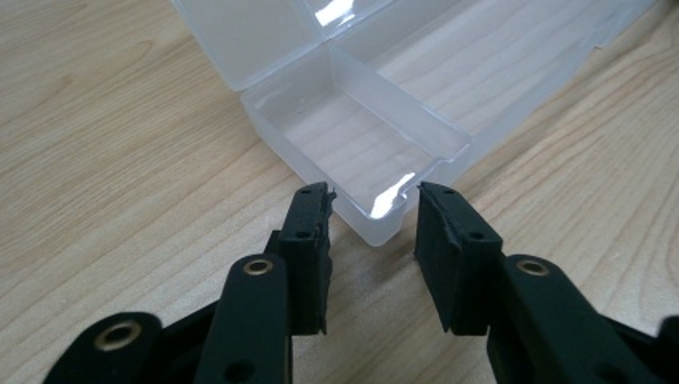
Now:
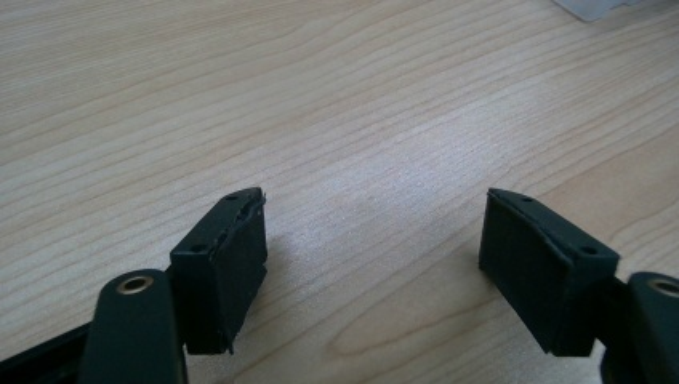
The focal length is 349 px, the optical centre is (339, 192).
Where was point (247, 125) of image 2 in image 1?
out of view
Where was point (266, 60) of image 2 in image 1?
out of view
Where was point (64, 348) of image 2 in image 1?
on the gripper
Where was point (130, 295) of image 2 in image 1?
on the gripper
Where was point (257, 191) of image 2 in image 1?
on the gripper
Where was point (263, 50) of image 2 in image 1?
out of view
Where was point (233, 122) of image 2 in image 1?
out of view
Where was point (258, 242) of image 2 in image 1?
on the gripper
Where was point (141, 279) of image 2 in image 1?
on the gripper
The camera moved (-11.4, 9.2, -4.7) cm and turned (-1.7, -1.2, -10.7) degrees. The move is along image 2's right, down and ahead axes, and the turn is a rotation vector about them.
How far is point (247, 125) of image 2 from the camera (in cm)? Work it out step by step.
Same point in image 1: out of view, so can't triangulate
Depth ≈ 13.1 cm
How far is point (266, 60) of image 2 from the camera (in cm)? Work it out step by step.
Same point in image 1: out of view, so can't triangulate
Depth ≈ 15.0 cm
